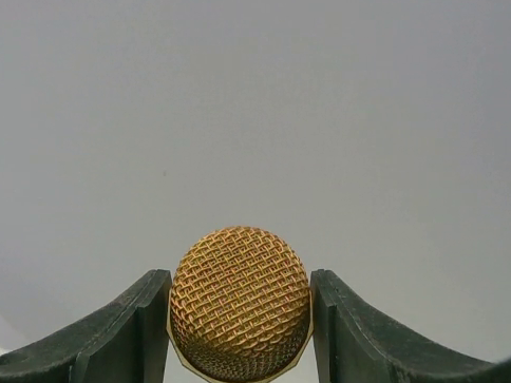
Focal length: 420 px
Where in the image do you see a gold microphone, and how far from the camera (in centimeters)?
<240, 305>, 14.1 cm
